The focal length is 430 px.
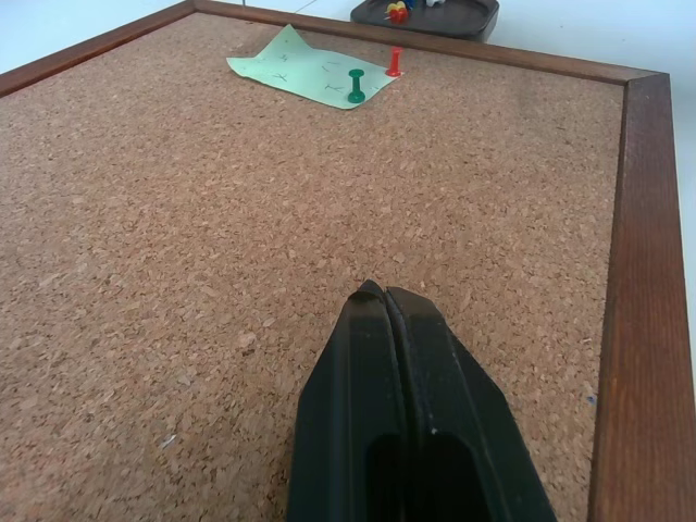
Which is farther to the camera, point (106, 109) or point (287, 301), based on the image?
point (106, 109)

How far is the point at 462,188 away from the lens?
14.5 cm

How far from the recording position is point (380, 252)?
0.124 metres

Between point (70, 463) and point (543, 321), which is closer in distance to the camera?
point (70, 463)

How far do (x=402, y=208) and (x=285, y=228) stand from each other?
1.49 inches

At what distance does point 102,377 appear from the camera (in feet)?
0.315

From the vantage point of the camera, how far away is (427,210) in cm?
13.7

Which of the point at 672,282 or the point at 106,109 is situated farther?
the point at 106,109

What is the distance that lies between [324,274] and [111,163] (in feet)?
0.319

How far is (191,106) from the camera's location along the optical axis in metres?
0.186

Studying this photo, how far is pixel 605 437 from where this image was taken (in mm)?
86

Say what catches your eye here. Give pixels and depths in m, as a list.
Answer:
- dark tray (463, 19): 0.266 m
- red pushpin (394, 61): 0.208 m
- green note (310, 74): 0.208 m
- green pushpin (357, 85): 0.187 m

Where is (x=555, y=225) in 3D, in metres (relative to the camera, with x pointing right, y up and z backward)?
(0.064, 0.012, -0.132)

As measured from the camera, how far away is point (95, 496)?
79mm

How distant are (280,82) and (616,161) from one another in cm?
14.7

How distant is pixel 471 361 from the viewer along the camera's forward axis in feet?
0.246

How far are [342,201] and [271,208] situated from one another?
0.075ft

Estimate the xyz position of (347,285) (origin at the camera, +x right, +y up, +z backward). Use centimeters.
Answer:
(-0.1, -0.6, -11.5)
